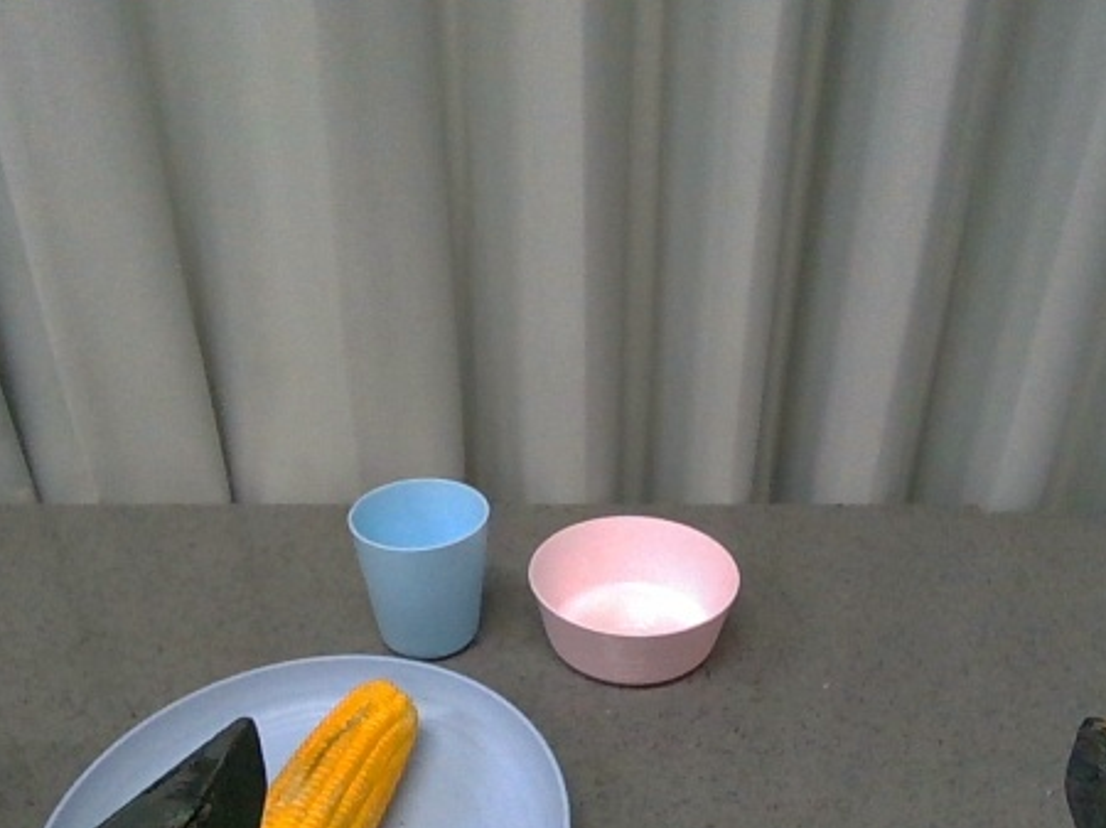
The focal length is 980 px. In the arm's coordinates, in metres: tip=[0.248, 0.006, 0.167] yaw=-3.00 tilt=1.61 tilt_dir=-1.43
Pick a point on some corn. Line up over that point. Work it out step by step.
Corn: at (333, 789)
Where the gripper would land: below the image
Offset right in the image ≈ -0.110 m
Offset up in the image ≈ 0.233 m
Image right, in the arm's axes = (cos(yaw), sin(yaw)) = (cos(-3.00), sin(-3.00)) = (-0.990, -0.141)
Image up, in the arm's axes = (-sin(yaw), cos(yaw)) = (0.141, -0.990)
Move = offset right × image right + offset up × image up = -0.110 × (-0.990, -0.141) + 0.233 × (0.141, -0.990) = (0.142, -0.215) m
New position = tip + move = (0.248, 0.006) + (0.142, -0.215) = (0.390, -0.209) m
Length of the move = √(0.142² + (-0.215)²) = 0.258 m
Lined up before the move (within 0.02 m)? 0.258 ≥ 0.02, so no
